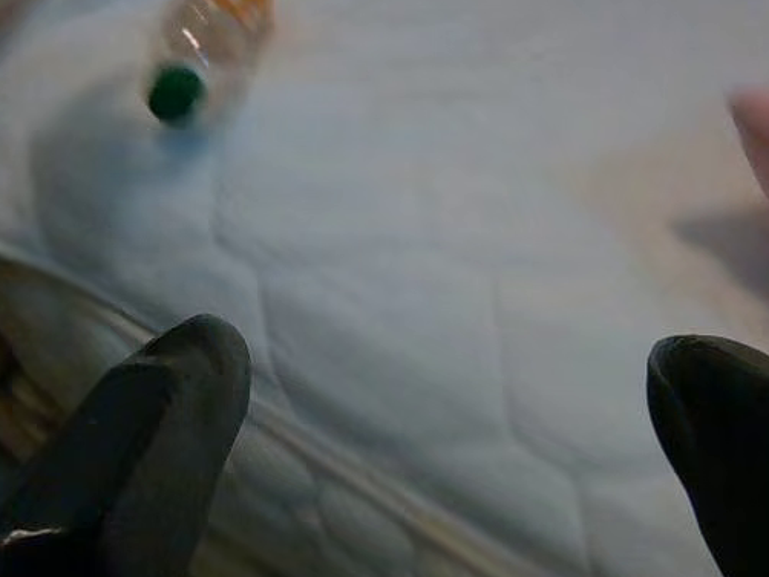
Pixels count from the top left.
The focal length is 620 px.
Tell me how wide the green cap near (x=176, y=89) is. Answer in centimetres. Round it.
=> Approx. 3 cm
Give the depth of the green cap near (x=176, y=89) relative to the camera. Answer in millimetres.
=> Approx. 365 mm
